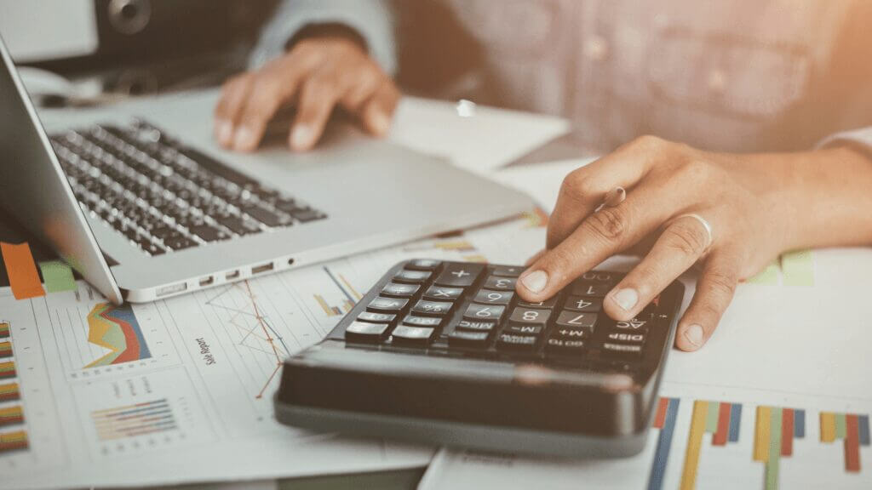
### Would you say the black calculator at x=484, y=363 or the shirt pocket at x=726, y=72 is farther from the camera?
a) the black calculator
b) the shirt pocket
b) the shirt pocket

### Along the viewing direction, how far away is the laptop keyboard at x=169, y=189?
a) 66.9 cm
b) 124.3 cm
a) 66.9 cm

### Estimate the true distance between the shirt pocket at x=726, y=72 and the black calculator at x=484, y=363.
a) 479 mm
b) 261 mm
a) 479 mm

